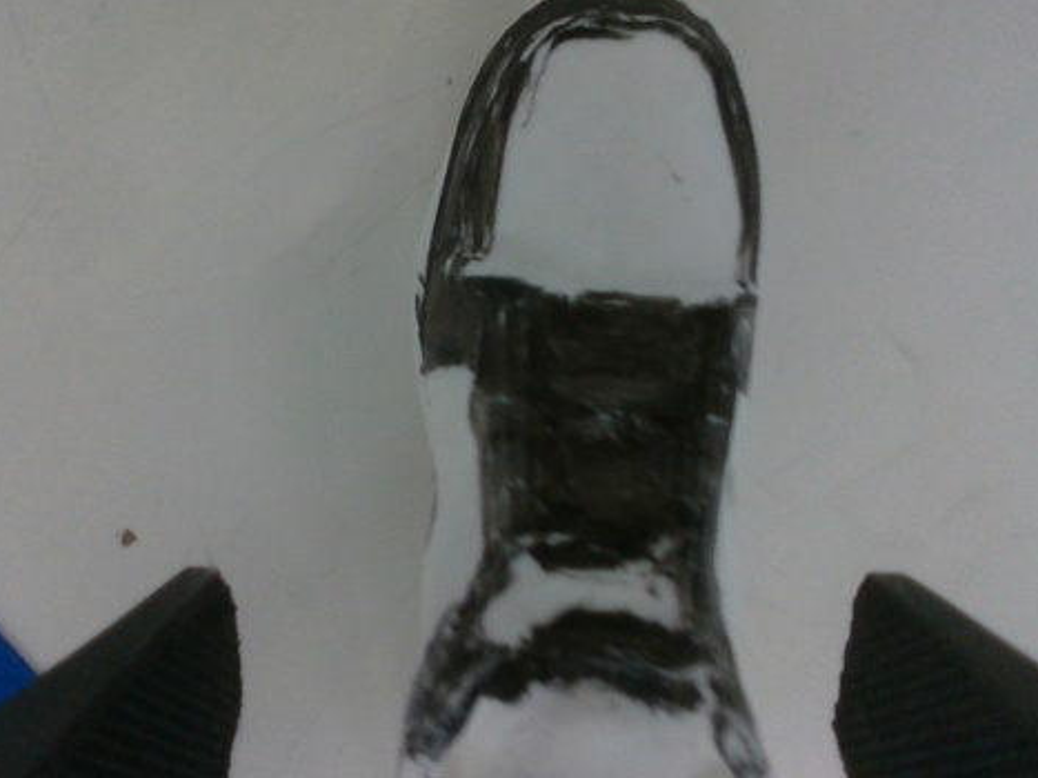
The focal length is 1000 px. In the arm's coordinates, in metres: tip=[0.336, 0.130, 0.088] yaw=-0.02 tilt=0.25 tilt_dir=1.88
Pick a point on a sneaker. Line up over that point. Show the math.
Sneaker: pixel (585, 423)
Where the gripper would land: (545, 589)
Offset right in the image ≈ 0.006 m
Offset up in the image ≈ 0.021 m
Image right, in the arm's axes = (cos(yaw), sin(yaw)) = (cos(-0.02), sin(-0.02)) = (1.000, -0.020)
Image up, in the arm's axes = (-sin(yaw), cos(yaw)) = (0.020, 1.000)
Move = offset right * image right + offset up * image up = 0.006 * (1.000, -0.020) + 0.021 * (0.020, 1.000) = (0.006, 0.021) m
Target = tip + move = (0.336, 0.130) + (0.006, 0.021) = (0.342, 0.151) m
Length of the move = sqrt(0.006^2 + 0.021^2) = 0.022 m
Lined up before the move (within 0.02 m)? 0.022 >= 0.02, so no
